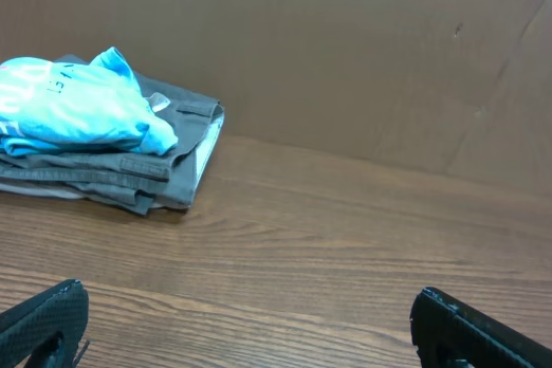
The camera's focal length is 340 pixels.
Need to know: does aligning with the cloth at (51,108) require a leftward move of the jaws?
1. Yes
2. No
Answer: 1
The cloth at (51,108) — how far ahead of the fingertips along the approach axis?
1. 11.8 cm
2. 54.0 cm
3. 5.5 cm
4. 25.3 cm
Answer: 4
